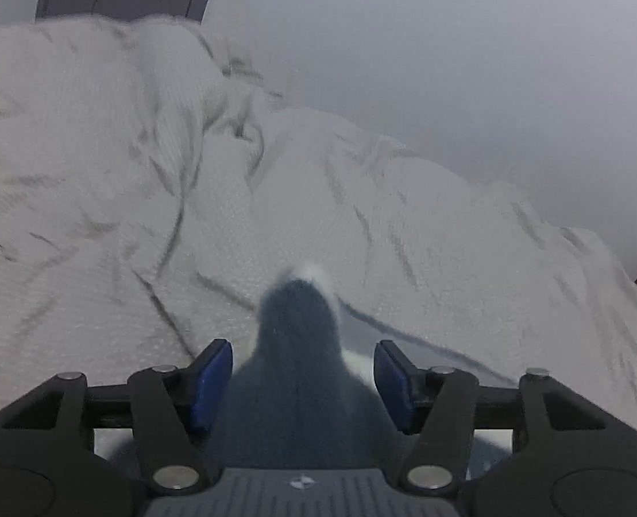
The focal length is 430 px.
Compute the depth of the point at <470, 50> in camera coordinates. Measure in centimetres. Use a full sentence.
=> From where the picture was taken, the point at <470, 50> is about 104.3cm away.
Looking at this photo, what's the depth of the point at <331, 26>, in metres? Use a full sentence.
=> From the lens, the point at <331, 26> is about 1.173m away.
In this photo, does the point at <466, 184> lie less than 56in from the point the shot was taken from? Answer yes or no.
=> Yes
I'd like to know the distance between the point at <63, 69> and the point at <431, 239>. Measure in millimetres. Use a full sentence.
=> distance from the point at <63, 69> to the point at <431, 239> is roughly 603mm
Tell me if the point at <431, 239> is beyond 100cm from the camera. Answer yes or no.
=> No
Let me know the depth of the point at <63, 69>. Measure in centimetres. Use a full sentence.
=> In this image, the depth of the point at <63, 69> is roughly 53.5cm.
